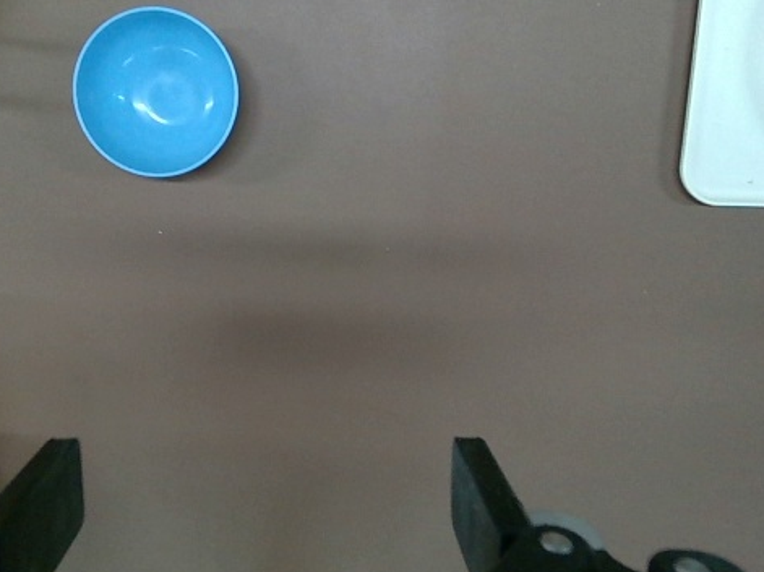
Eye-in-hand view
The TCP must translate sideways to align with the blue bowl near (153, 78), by 12.3 centimetres to the left.
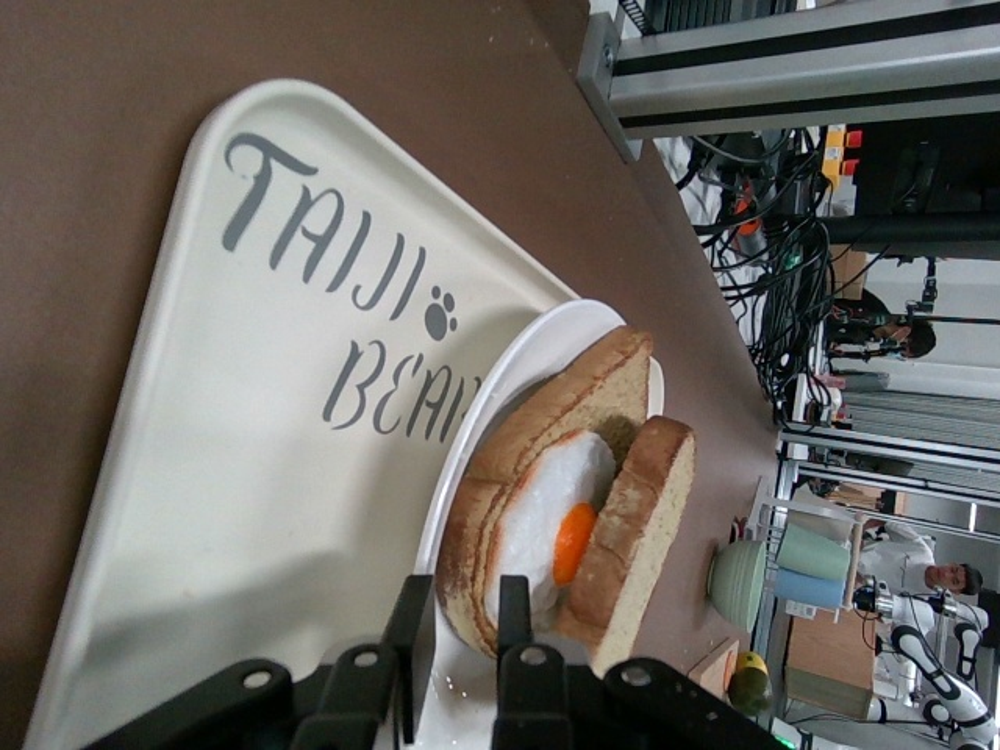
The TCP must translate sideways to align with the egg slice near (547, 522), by 2.7 centimetres to the right.
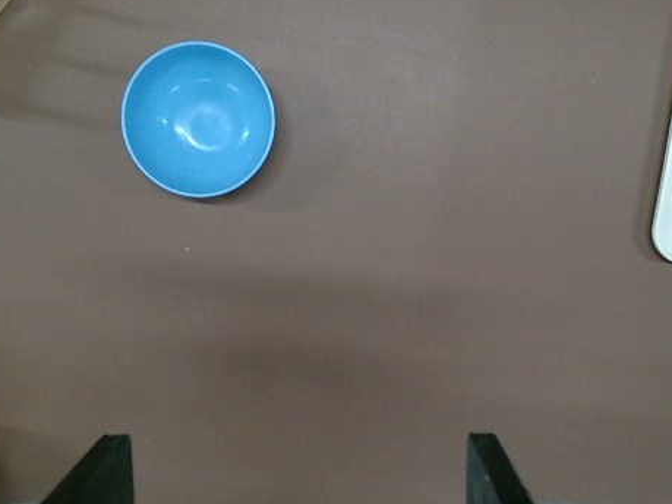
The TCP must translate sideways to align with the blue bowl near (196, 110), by 12.2 centimetres to the left.
